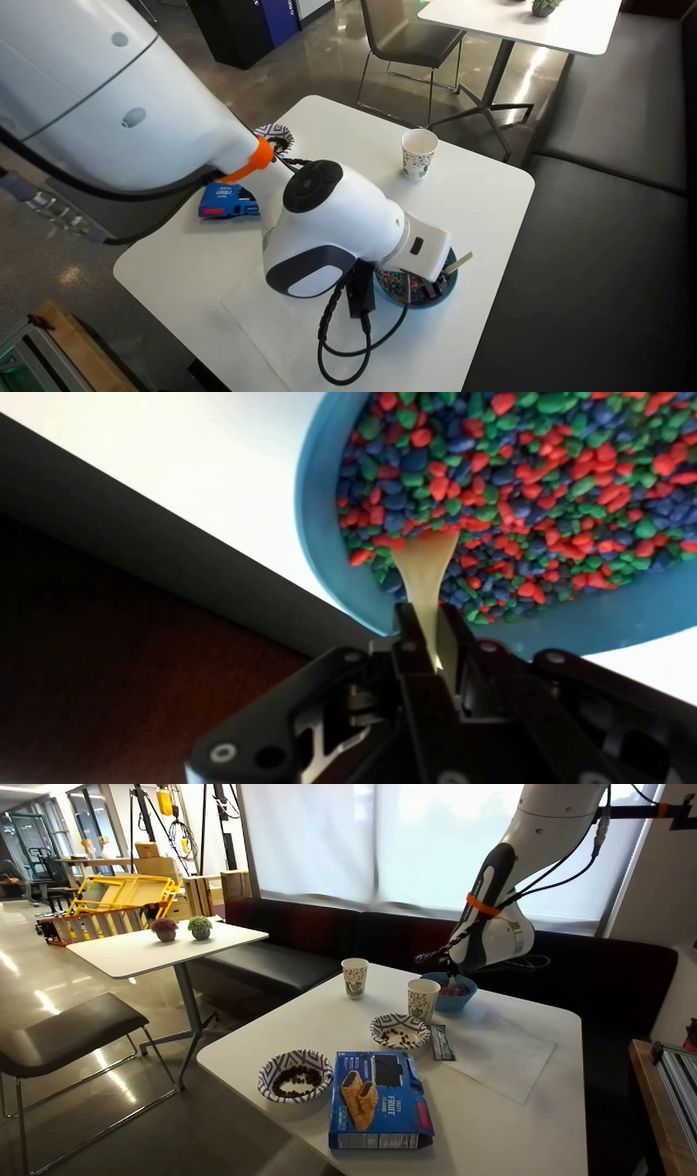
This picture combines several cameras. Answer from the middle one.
The direct distance between the light-blue bowl located at (322, 506) and the surface at (469, 765) works out to 10.1 cm.
The depth gap between the surface at (462, 440) and the farther surface at (182, 559) is 49.7 cm.
The camera sees the light-blue bowl located at (322, 506) at a depth of 14.6 cm.
Taking the surface at (469, 765) as the reference, the surface at (461, 443) is farther away by 6.0 cm.
In this image, the depth of the surface at (177, 509) is roughly 22.8 cm.
The scene depth at the surface at (363, 500) is 15.4 cm.
The surface at (358, 671) and the surface at (461, 443) sit about 8.2 cm from each other.
